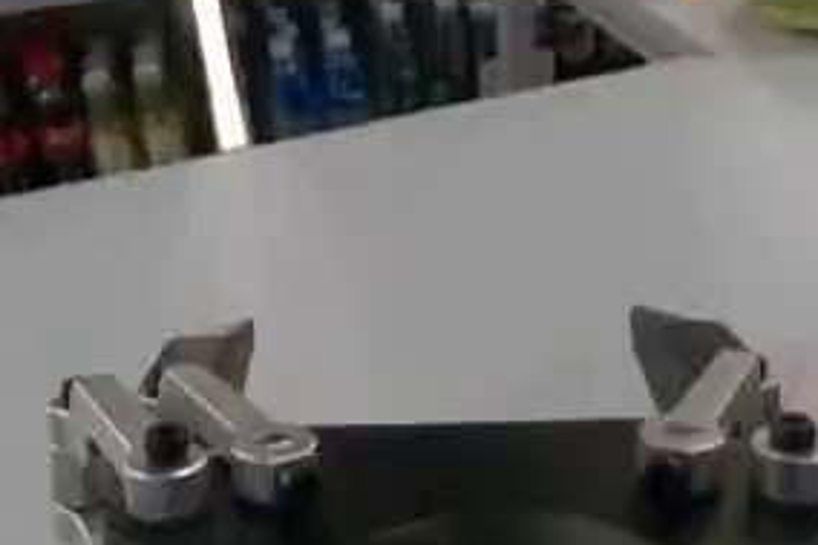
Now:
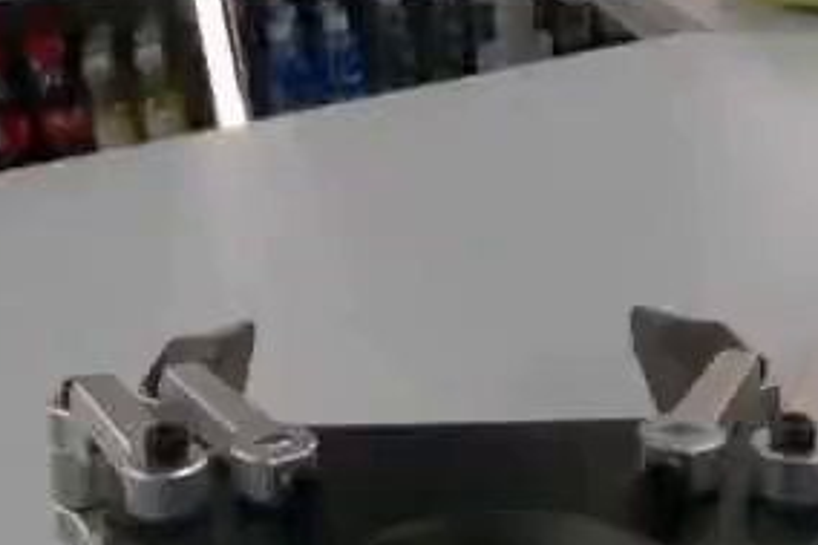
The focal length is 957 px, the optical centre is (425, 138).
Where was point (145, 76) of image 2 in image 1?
[144, 92]
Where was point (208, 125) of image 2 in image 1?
[208, 146]
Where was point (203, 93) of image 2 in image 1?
[202, 110]
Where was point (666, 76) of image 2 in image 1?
[674, 101]
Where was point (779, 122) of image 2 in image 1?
[789, 150]
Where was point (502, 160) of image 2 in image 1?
[507, 188]
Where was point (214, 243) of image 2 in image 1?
[213, 274]
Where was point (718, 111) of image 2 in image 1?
[727, 138]
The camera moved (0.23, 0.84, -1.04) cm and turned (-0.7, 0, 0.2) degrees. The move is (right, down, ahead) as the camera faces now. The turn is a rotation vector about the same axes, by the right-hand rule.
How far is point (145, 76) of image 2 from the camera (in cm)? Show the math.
Match in image 1: (144, 92)
Lens distortion: small
Without the rotation = (144, 92) rotated by (0.7, 0, -0.2) degrees = (144, 81)
Parallax in y = 81 - 76 = 5 px, too small to triangulate
Depth ≈ 130.5 cm
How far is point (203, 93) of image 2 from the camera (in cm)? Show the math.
Match in image 1: (202, 110)
Lens distortion: small
Without the rotation = (202, 110) rotated by (0.7, 0, -0.2) degrees = (202, 99)
Parallax in y = 99 - 93 = 6 px, too small to triangulate
Depth ≈ 127.4 cm
